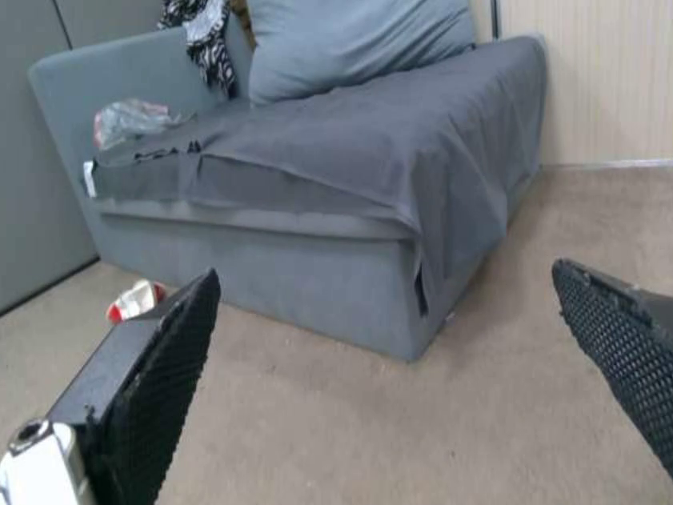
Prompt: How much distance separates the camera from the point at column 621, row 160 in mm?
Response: 1020

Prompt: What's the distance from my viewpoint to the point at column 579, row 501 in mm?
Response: 398

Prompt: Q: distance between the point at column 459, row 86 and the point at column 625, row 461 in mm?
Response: 472

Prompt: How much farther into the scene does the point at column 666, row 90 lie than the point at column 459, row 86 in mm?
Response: 250

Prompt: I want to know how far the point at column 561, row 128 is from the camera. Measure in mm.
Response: 1079

